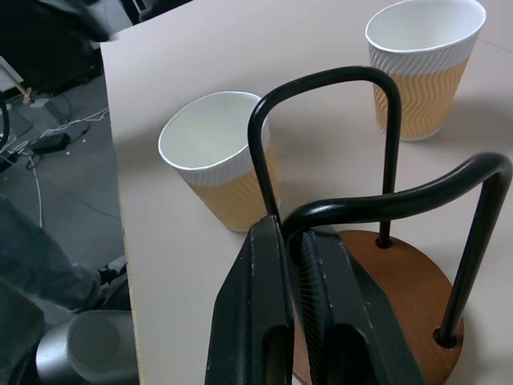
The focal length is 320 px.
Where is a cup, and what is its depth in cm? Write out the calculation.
Location: (203, 139)
Edge pixels: (207, 95), (213, 213)
Apparent size = √((213 − 207)² + (213 − 95)²) = 118 px
True size ≈ 8.7 cm
Distance from the camera = focal length × true size ÷ apparent size = 320 × 8.7 ÷ 118 = 23.6 cm
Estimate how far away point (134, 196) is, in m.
0.325
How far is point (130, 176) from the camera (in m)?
0.347
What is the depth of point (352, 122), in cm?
29.8
